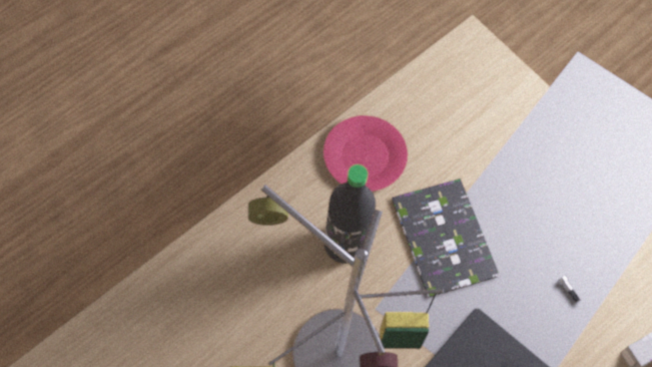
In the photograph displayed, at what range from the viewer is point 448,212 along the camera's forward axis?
5.990 feet

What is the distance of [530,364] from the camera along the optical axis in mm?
1718

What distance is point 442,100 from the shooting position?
1928 millimetres

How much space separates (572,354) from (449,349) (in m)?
0.21

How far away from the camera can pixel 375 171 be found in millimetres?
1857

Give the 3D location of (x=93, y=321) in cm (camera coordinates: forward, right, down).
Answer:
(172.5, -39.5, 23.4)

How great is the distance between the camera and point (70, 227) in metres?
2.46

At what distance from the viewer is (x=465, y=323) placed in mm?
1741

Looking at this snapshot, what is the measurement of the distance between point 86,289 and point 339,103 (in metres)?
0.79

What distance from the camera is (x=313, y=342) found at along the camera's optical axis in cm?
171.4

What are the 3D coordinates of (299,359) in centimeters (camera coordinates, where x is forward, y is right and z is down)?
(170.2, -4.4, 29.4)

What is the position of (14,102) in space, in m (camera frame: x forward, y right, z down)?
(2.593, -0.801, -0.207)

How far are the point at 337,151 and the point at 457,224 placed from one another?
0.836 ft

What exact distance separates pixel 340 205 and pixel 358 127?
12.49 inches

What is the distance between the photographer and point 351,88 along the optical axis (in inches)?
104.56

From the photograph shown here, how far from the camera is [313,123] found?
260.9cm
